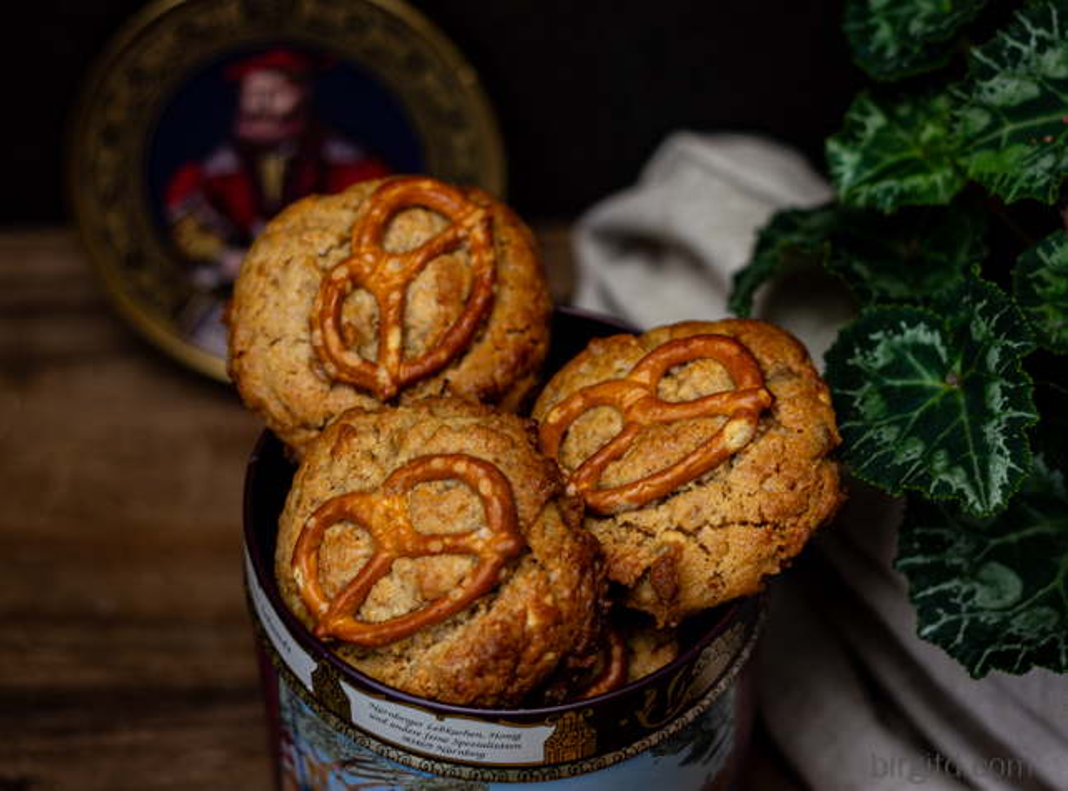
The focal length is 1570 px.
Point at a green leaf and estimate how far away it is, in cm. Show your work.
Position in the image: (869, 250)
Edges: (736, 273), (982, 243)
Span in the image = sqrt((982 - 736)^2 + (273 - 243)^2) = 248 px
Real span ≈ 6.4 cm
Distance from the camera = focal length * real span / span in the image = 1570 * 6.4 / 248 = 40.5 cm
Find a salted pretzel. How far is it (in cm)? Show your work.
Position in the image: (661, 411)
Edges: (557, 461), (759, 371)
Span in the image = sqrt((759 - 557)^2 + (461 - 371)^2) = 221 px
Real span ≈ 4.6 cm
Distance from the camera = focal length * real span / span in the image = 1570 * 4.6 / 221 = 32.7 cm
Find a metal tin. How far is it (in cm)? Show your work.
Position in the image: (474, 740)
Edges: (264, 655), (748, 730)
Span in the image = sqrt((748 - 264)^2 + (730 - 655)^2) = 490 px
Real span ≈ 9.9 cm
Distance from the camera = focal length * real span / span in the image = 1570 * 9.9 / 490 = 31.7 cm
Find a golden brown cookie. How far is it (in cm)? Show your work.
Position in the image: (442, 554)
Edges: (306, 457), (595, 657)
Span in the image = sqrt((595 - 306)^2 + (657 - 457)^2) = 351 px
Real span ≈ 7.0 cm
Distance from the camera = focal length * real span / span in the image = 1570 * 7.0 / 351 = 31.3 cm
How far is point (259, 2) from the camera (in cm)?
51.9
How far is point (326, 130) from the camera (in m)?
0.54
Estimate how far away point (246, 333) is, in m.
0.35
